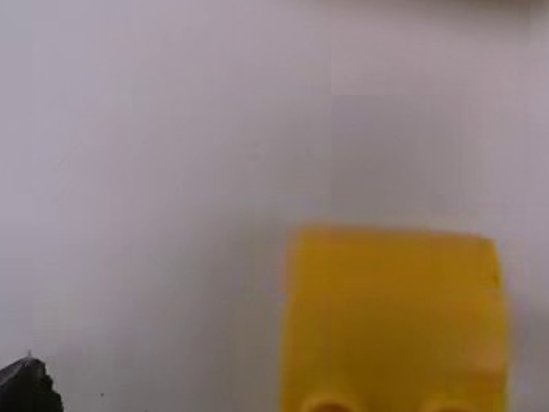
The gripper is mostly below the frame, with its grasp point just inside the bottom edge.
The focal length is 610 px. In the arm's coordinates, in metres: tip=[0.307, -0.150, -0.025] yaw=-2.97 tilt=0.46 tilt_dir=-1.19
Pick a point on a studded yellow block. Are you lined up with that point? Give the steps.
Studded yellow block: at (395, 381)
Going straight down, the gripper lands at: (347, 395)
Gap right in the picture ≈ 0.008 m
Gap up in the picture ≈ 0.008 m
Picture right, in the arm's axes = (cos(yaw), sin(yaw)) = (cos(-2.97), sin(-2.97)) = (-0.985, -0.171)
Picture up, in the arm's axes = (-sin(yaw), cos(yaw)) = (0.171, -0.985)
Move = gap right × picture right + gap up × picture up = 0.008 × (-0.985, -0.171) + 0.008 × (0.171, -0.985) = (-0.007, -0.009) m
New position = tip + move = (0.307, -0.150) + (-0.007, -0.009) = (0.300, -0.159) m
Distance to move = √((-0.007)² + (-0.009)²) = 0.011 m
Lined up (within 0.02 m)? 0.011 < 0.02, so yes
